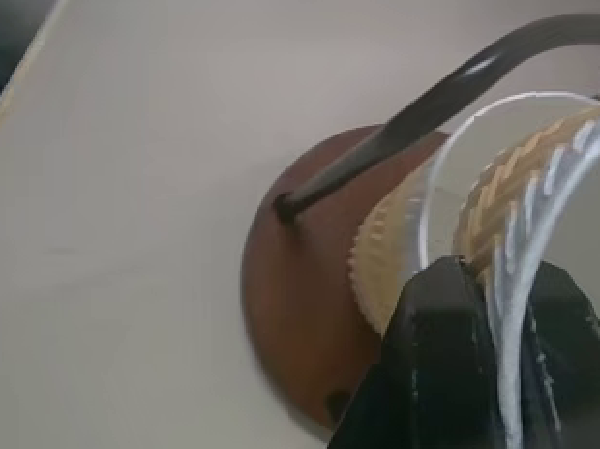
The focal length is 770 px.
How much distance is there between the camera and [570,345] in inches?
2.60

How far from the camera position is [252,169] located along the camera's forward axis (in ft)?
0.847

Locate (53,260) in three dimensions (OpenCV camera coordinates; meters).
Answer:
(-0.073, 0.011, 0.241)

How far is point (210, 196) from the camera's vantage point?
0.832 feet

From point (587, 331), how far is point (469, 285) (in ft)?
0.045

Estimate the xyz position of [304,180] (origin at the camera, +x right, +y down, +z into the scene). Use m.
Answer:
(0.002, -0.014, 0.253)

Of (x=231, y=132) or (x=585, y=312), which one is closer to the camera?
(x=585, y=312)

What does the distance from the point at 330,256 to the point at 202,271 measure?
0.135 feet

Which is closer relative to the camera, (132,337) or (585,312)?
(585,312)

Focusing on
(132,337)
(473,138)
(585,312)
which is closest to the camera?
(585,312)

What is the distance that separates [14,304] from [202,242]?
0.057 meters

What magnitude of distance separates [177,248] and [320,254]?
0.046 metres

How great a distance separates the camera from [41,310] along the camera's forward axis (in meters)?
0.238

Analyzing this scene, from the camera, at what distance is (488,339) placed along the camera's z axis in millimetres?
70

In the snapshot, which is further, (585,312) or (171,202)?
(171,202)

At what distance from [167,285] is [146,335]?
1.7 centimetres

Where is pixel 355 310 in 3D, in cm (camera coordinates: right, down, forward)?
(1.9, 2.8, 25.4)

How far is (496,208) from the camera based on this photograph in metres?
0.087

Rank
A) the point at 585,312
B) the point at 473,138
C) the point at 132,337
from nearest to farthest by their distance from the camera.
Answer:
the point at 585,312
the point at 473,138
the point at 132,337

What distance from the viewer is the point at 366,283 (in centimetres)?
23.0

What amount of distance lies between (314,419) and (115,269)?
0.255 feet

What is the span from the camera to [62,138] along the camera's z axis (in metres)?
0.248

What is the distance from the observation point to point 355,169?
217mm
